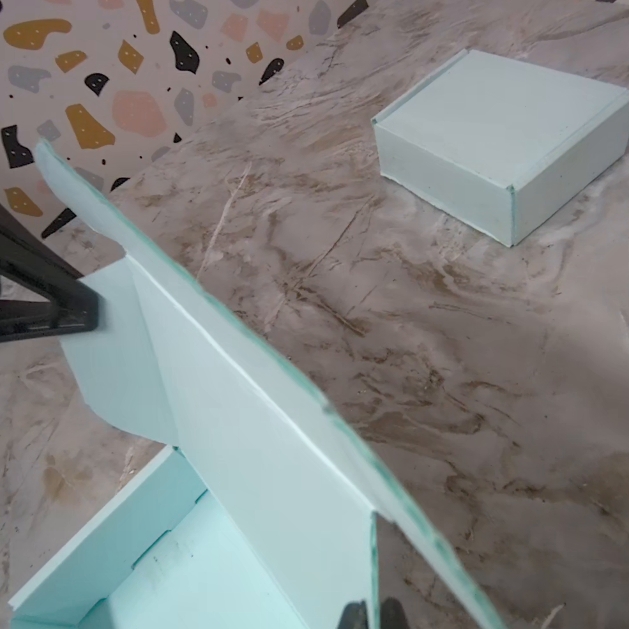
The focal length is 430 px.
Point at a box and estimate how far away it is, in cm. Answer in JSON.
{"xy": [504, 133], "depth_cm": 28.1}
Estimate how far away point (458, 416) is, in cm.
23.5
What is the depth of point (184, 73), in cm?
56.8
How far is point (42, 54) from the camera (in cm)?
49.1
